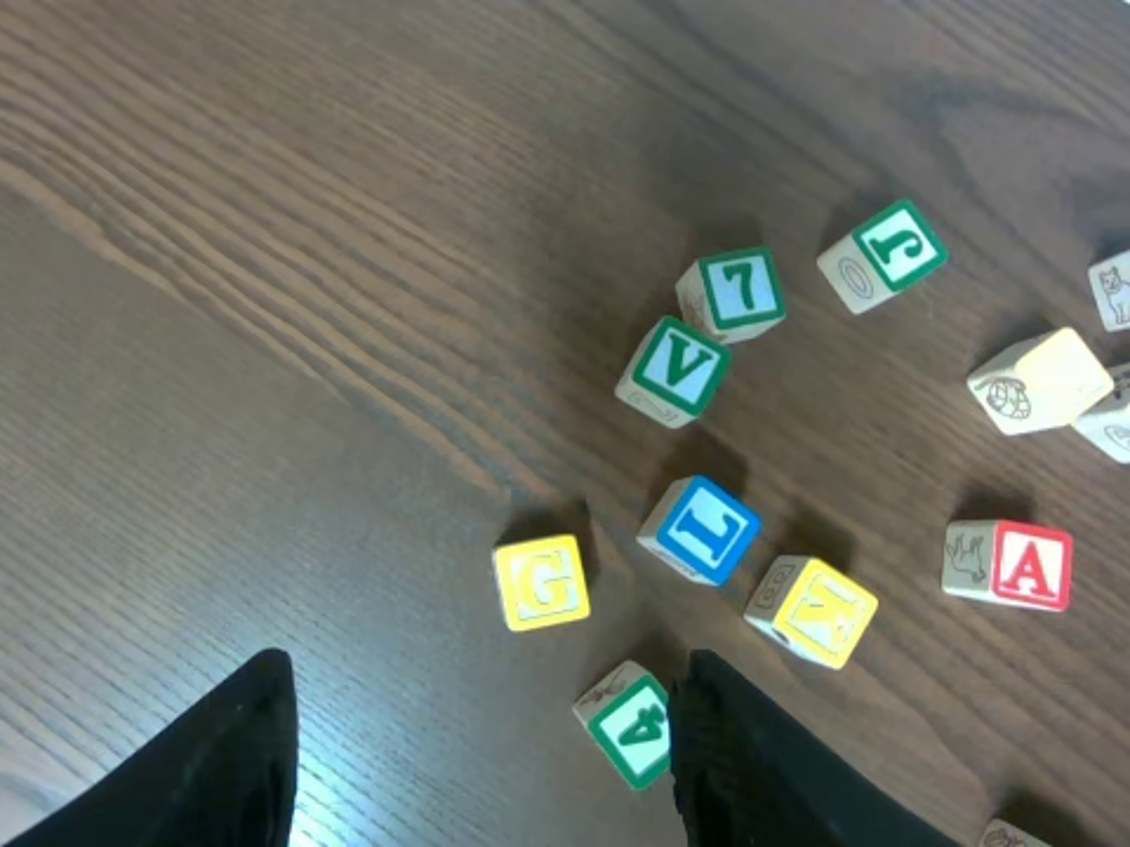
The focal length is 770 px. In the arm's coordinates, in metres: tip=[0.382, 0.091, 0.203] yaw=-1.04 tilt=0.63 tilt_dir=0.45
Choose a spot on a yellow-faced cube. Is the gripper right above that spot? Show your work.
Yellow-faced cube: pixel (537, 565)
Going straight down, the gripper lands at: (444, 602)
Error right in the image ≈ 0.033 m
Error up in the image ≈ 0.014 m
Image right, in the arm's axes = (cos(yaw), sin(yaw)) = (cos(-1.04), sin(-1.04)) = (0.506, -0.862)
Image up, in the arm's axes = (-sin(yaw), cos(yaw)) = (0.862, 0.506)
Move = error right · image right + error up · image up = 0.033 · (0.506, -0.862) + 0.014 · (0.862, 0.506) = (0.029, -0.021) m
New position = tip + move = (0.382, 0.091) + (0.029, -0.021) = (0.411, 0.070) m
Distance to move = √(0.029² + (-0.021)²) = 0.036 m
Lined up (within 0.02 m)? 0.036 ≥ 0.02, so no
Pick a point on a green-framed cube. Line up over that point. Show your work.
Green-framed cube: pixel (733, 302)
Going straight down, the gripper lands at: (444, 602)
Error right in the image ≈ 0.109 m
Error up in the image ≈ 0.115 m
Image right, in the arm's axes = (cos(yaw), sin(yaw)) = (cos(-1.04), sin(-1.04)) = (0.506, -0.862)
Image up, in the arm's axes = (-sin(yaw), cos(yaw)) = (0.862, 0.506)
Move = error right · image right + error up · image up = 0.109 · (0.506, -0.862) + 0.115 · (0.862, 0.506) = (0.154, -0.036) m
New position = tip + move = (0.382, 0.091) + (0.154, -0.036) = (0.536, 0.055) m
Distance to move = √(0.154² + (-0.036)²) = 0.158 m
Lined up to begin with (within 0.02 m)? 0.158 ≥ 0.02, so no
